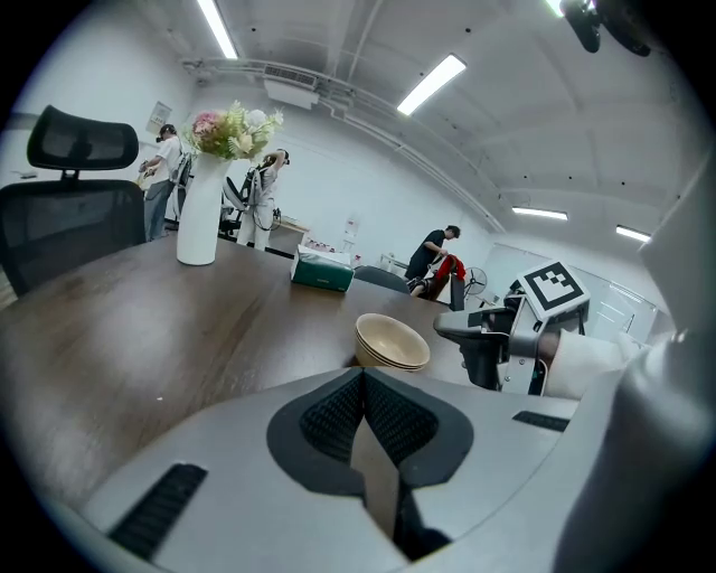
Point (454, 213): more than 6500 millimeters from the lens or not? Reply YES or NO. NO
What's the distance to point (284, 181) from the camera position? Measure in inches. About 101.7 inches
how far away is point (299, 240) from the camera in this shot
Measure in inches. About 118.5 inches
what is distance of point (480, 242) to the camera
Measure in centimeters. About 400.3 centimeters
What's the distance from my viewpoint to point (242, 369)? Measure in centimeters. About 15.0 centimeters
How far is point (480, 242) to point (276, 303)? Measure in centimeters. About 523.4 centimeters
